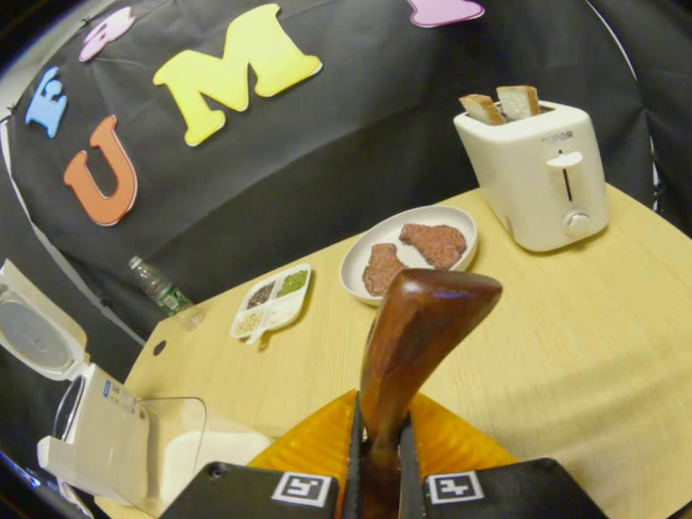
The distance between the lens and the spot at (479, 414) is 7.3 in.
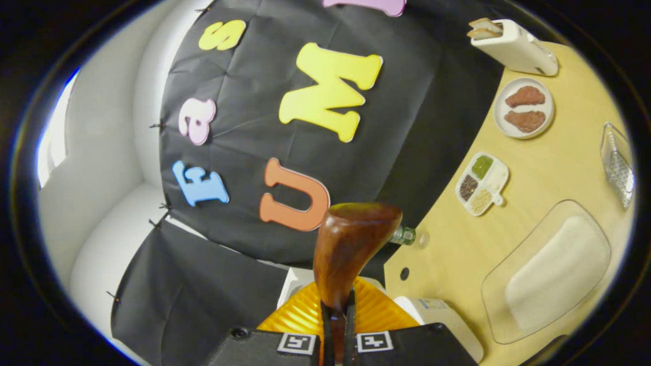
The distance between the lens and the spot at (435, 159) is 23.3 in.
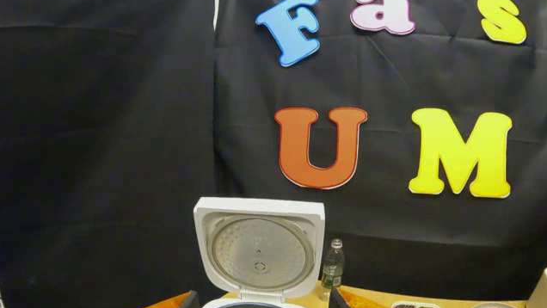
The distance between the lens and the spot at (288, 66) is 35.1 in.
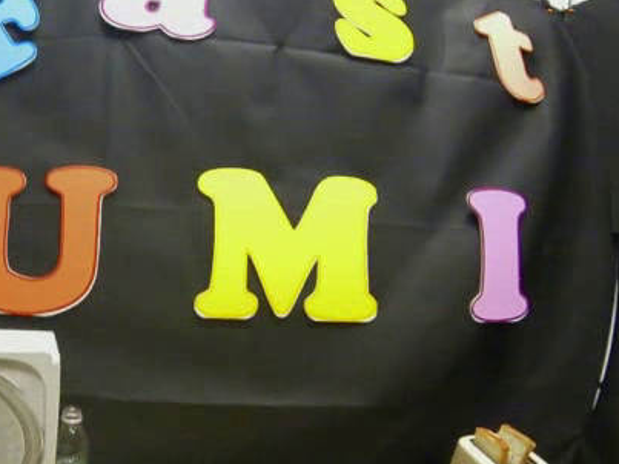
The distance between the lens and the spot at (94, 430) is 27.0 in.
